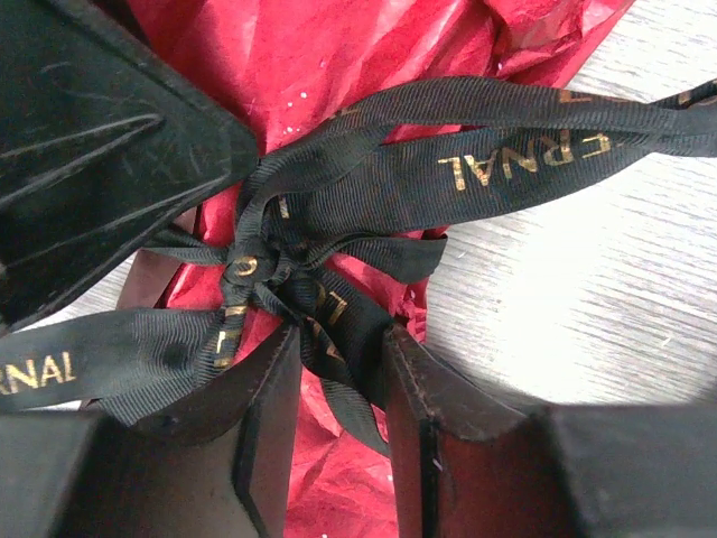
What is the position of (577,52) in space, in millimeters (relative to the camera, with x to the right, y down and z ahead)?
(61, -61, 137)

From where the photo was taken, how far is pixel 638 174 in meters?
0.168

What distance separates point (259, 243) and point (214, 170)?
0.022 meters

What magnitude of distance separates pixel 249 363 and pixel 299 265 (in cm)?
3.8

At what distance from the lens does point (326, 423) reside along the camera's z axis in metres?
0.155

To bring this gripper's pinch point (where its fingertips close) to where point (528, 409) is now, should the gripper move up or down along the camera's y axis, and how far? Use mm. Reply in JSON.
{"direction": "down", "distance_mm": 33}

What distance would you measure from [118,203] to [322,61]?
2.40 inches

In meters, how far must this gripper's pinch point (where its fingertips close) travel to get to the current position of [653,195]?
0.119

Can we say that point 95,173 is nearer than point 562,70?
Yes

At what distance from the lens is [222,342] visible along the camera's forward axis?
13.0cm

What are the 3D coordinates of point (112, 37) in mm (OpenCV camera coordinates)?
(-44, -41, 86)

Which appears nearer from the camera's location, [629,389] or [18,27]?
[18,27]

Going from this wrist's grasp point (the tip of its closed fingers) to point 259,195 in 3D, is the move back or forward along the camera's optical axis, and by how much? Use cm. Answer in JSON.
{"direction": "back", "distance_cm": 2.2}

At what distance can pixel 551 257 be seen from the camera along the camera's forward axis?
0.176 m

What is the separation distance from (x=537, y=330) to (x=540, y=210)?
1.74 inches

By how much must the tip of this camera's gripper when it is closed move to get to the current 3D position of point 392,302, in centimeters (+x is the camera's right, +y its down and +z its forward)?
(1.6, -1.0, 0.1)

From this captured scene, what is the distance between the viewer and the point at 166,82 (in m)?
0.099

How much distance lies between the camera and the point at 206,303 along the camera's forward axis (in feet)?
0.462

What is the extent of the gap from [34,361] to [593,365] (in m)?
0.186

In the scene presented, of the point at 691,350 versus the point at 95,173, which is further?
the point at 691,350

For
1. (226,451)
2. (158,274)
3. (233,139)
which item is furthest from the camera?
(158,274)

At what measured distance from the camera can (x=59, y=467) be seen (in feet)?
0.101

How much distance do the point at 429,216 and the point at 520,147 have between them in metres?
0.030

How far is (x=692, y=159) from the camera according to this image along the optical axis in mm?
165

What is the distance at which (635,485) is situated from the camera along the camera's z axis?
0.031 metres

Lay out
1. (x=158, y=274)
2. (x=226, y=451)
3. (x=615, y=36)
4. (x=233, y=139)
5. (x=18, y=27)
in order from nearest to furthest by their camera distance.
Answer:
(x=226, y=451) → (x=18, y=27) → (x=233, y=139) → (x=158, y=274) → (x=615, y=36)

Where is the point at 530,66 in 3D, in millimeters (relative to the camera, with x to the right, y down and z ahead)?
(47, -56, 134)
